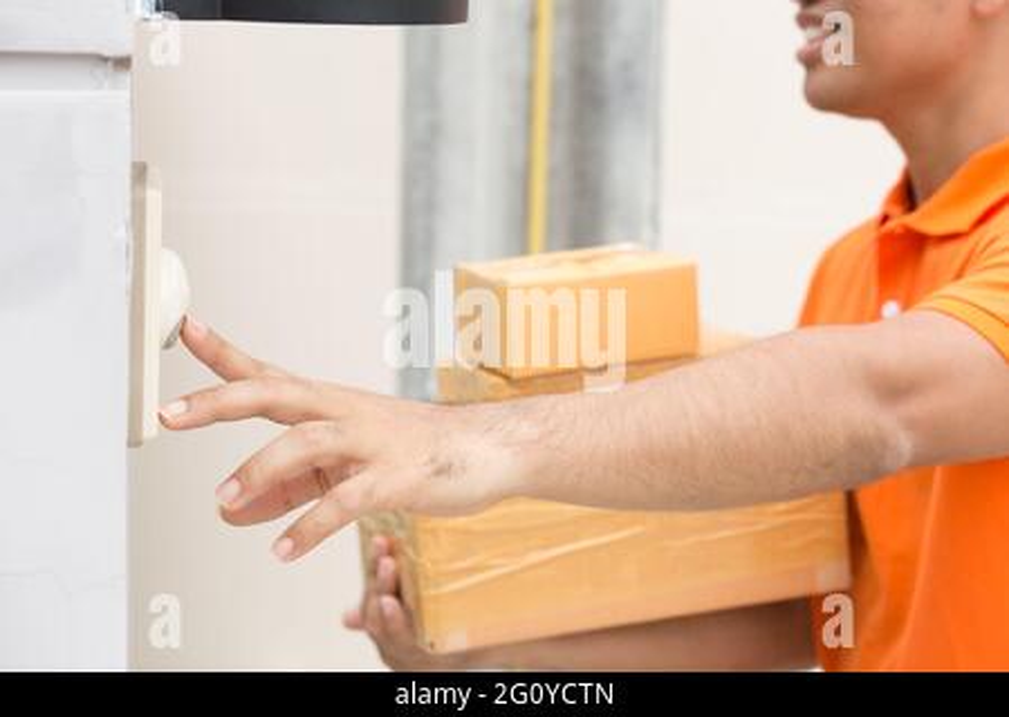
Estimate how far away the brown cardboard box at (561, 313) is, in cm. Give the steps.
Edges: (454, 325), (697, 296)
Physical size ≈ 15.9 cm
Size in pixels = √((697 - 454)² + (325 - 296)²) = 245 px
Focal length ≈ 3070 px
Distance = focal length · physical size / size in pixels = 3070 · 15.9 / 245 = 199.2 cm
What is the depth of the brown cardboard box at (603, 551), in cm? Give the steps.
Edges: (400, 567), (846, 499)
Physical size ≈ 30.5 cm
Size in pixels = √((846 - 400)² + (567 - 499)²) = 451 px
Distance = focal length · physical size / size in pixels = 3070 · 30.5 / 451 = 207.6 cm
